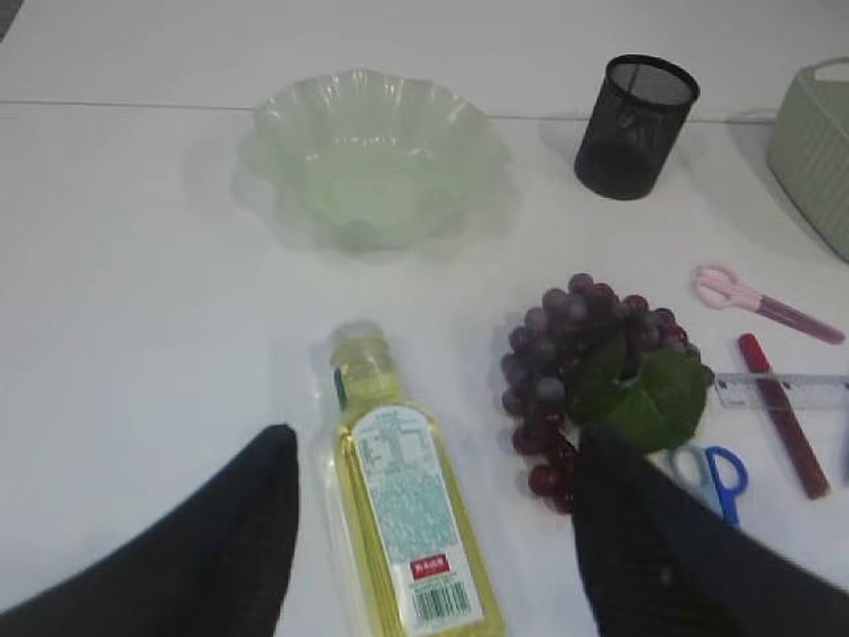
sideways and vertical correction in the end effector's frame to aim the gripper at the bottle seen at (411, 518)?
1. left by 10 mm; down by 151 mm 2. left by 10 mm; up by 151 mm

1

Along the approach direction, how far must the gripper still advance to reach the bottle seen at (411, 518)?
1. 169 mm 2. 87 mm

1

